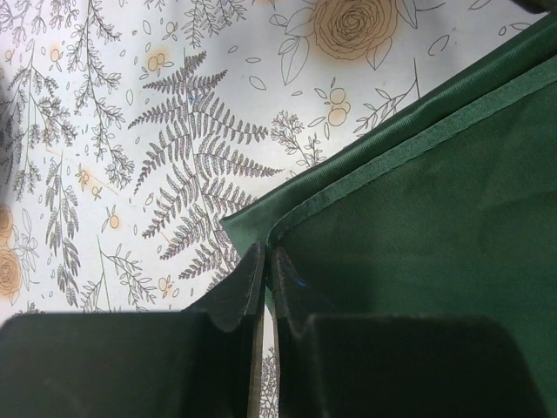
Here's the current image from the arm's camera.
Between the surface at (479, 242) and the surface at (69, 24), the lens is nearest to the surface at (479, 242).
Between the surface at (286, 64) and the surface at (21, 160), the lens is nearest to the surface at (286, 64).
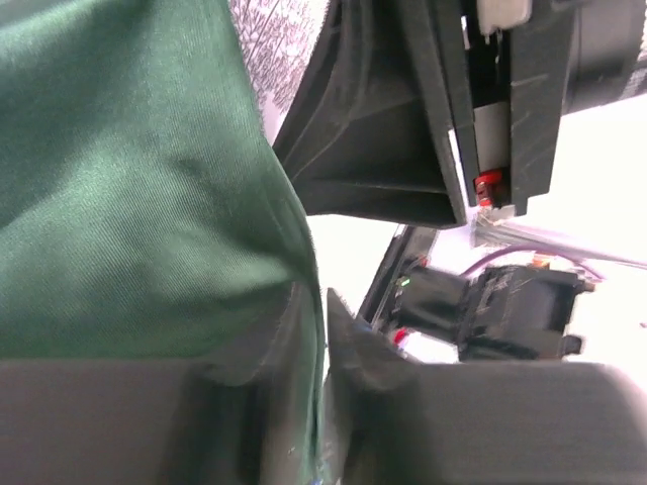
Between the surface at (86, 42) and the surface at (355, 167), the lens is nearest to the surface at (86, 42).
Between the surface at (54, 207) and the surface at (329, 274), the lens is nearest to the surface at (54, 207).
